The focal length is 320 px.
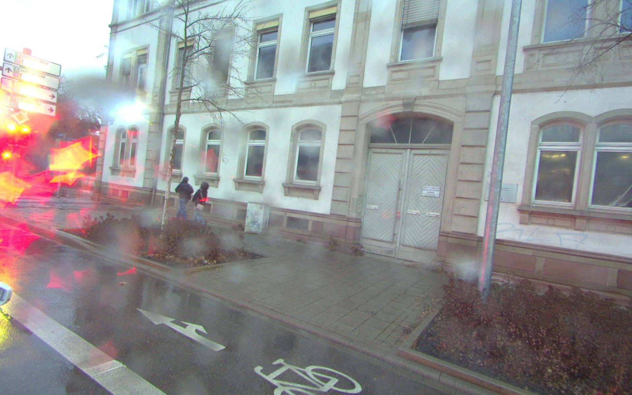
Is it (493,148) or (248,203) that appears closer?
(493,148)

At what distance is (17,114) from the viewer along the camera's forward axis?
13304 millimetres

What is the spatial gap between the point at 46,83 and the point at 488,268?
1791 centimetres

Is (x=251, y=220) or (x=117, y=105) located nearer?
(x=251, y=220)

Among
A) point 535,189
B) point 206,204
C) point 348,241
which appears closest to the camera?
point 535,189

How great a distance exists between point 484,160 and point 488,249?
6.91 feet

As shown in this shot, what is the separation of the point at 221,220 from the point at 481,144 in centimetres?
940

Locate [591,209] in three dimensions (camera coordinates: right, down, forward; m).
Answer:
(5.99, 0.06, 7.10)

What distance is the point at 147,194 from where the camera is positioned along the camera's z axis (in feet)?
49.7

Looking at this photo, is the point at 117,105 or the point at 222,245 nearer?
the point at 222,245

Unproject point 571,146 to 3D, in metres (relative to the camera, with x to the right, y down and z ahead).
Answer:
(5.76, -1.29, 7.35)

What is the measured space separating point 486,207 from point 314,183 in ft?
17.1

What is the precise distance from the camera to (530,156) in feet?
24.9

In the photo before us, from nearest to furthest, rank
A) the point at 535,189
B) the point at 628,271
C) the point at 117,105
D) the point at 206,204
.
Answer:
the point at 628,271, the point at 535,189, the point at 206,204, the point at 117,105

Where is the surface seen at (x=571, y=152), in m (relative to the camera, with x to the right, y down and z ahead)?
(5.74, -1.17, 7.35)

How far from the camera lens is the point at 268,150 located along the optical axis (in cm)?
1176

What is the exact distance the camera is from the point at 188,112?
1425 centimetres

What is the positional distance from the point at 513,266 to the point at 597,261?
1527 millimetres

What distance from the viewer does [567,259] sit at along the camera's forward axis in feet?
23.3

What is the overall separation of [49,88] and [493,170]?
17251 millimetres

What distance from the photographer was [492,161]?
801 centimetres

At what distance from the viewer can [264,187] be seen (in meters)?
11.8

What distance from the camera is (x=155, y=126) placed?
49.5 feet
